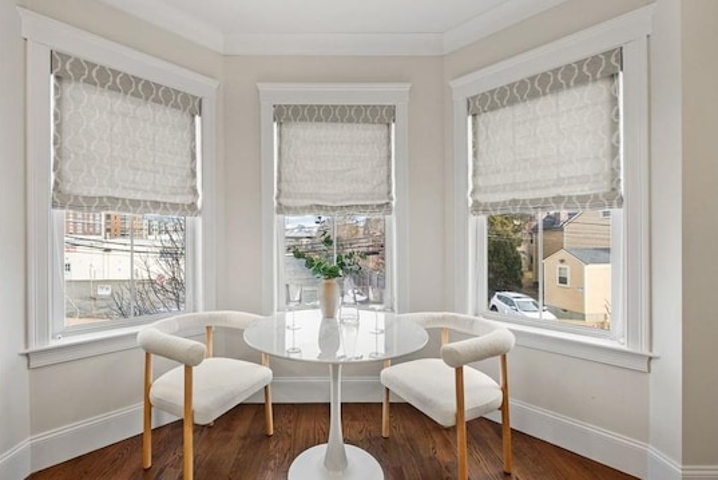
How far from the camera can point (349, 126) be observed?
8.71 feet

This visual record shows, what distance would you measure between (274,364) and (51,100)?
2072mm

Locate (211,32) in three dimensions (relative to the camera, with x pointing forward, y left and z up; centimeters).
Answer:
(248, 101, 142)

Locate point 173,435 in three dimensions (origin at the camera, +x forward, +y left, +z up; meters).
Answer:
(2.17, 1.13, -1.18)

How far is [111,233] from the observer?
2186 millimetres

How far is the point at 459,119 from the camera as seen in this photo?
259 centimetres

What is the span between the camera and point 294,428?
7.49ft

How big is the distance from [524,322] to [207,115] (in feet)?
8.25

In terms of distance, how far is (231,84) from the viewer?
102 inches

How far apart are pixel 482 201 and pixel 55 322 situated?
2.65 m

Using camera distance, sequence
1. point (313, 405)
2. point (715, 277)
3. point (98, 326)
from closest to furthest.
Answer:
point (715, 277)
point (98, 326)
point (313, 405)

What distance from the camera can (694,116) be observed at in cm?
175

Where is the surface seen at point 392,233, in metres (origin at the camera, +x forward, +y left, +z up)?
(2.70, -0.23, 0.05)

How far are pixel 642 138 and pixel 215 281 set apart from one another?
2599mm

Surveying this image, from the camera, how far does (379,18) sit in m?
2.43

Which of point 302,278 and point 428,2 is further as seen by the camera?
point 302,278

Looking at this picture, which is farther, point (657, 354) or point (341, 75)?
point (341, 75)

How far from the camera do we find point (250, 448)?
81.1 inches

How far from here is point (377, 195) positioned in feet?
8.70

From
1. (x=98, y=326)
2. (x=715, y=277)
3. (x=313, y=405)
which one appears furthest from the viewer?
(x=313, y=405)

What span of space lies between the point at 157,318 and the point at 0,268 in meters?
0.89

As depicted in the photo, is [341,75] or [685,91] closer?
[685,91]

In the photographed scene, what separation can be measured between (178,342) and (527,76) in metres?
2.43
